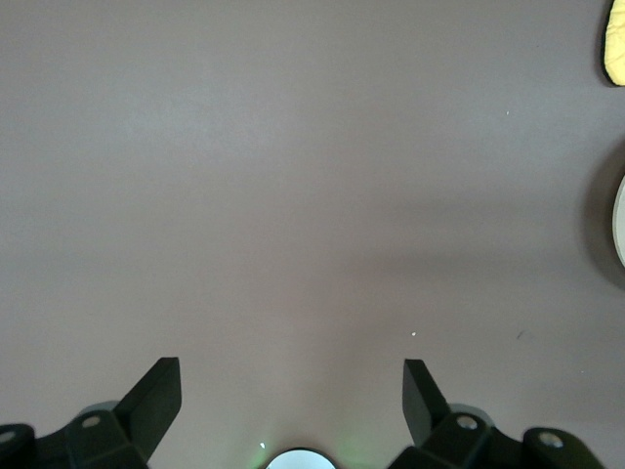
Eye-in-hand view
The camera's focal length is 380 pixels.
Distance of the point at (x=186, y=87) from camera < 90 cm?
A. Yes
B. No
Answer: A
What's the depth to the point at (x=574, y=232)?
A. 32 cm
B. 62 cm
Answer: B
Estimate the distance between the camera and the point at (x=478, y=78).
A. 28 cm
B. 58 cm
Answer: B
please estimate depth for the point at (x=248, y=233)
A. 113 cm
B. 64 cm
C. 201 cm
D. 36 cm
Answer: B
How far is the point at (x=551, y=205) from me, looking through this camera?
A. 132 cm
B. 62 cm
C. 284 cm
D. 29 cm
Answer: B
